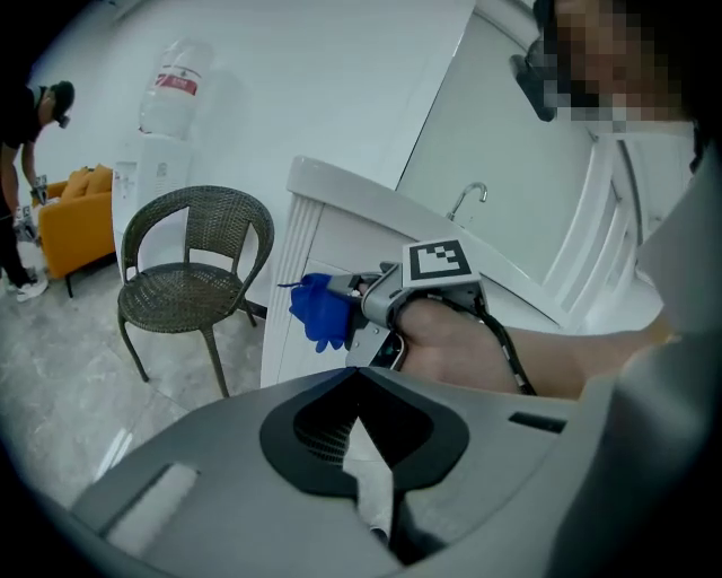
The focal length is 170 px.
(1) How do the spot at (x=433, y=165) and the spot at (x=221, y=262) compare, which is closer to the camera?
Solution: the spot at (x=221, y=262)
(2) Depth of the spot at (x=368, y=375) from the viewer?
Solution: 3.7 inches
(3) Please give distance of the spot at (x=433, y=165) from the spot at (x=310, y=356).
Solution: 39.7 inches
